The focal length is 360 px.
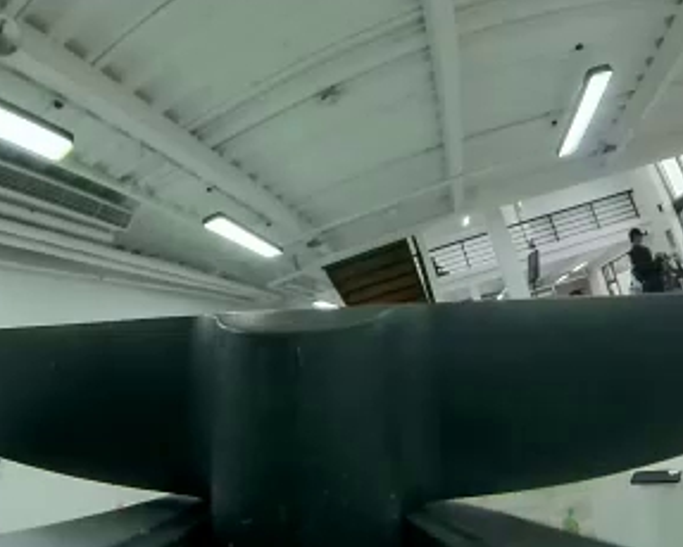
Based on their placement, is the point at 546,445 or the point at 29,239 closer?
the point at 546,445

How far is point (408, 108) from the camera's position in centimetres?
259.3

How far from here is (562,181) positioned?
392.5cm

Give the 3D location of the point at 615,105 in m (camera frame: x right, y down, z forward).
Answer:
(2.654, -1.671, 2.945)

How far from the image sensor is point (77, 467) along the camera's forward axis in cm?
8.0

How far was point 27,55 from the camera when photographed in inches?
44.73

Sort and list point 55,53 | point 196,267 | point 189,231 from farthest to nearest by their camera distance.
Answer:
point 196,267, point 189,231, point 55,53

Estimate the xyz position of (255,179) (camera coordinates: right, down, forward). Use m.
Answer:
(-0.717, -0.808, 2.978)

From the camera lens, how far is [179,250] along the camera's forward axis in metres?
3.714

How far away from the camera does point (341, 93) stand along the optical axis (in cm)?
229.0

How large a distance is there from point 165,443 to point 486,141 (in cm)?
367.8

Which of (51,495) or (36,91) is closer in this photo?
(36,91)

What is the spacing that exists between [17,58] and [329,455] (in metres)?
2.016

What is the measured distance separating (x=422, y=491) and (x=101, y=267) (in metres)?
3.508

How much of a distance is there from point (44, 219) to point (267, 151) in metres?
1.704

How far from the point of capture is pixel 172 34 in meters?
1.526

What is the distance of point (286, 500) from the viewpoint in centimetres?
6.7

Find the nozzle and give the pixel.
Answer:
(351,393)
